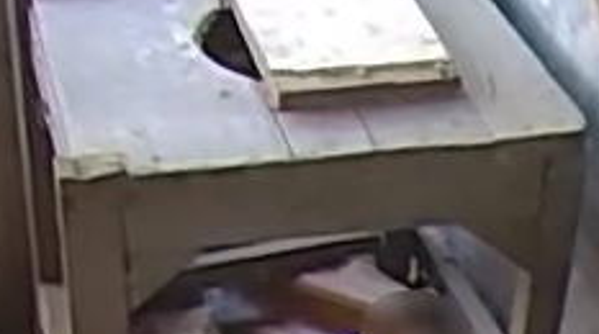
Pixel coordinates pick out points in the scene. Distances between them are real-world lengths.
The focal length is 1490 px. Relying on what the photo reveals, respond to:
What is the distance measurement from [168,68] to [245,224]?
18.0cm

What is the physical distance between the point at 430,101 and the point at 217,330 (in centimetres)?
47.0

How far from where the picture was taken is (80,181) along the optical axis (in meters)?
1.109

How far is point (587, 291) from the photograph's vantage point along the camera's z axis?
4.269 feet

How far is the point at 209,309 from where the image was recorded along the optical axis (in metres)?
1.580

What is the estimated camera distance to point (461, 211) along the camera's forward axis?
3.780 ft

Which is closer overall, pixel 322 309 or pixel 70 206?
pixel 70 206

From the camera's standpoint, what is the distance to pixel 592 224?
48.74 inches

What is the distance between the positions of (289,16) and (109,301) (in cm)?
30.8

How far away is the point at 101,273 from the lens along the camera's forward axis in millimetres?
1168

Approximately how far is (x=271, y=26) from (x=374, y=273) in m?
0.399

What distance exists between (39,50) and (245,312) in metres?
0.413

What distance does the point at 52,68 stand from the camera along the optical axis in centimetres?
127.1

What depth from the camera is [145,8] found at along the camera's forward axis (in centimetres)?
131.0

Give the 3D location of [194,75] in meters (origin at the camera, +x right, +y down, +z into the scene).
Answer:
(-0.085, -0.074, 1.235)

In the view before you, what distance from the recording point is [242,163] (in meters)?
1.101

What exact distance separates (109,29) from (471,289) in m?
0.500

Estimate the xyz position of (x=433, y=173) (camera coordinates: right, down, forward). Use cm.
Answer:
(10.1, 0.5, 113.2)

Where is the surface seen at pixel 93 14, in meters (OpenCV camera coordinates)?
(-0.174, -0.130, 1.293)
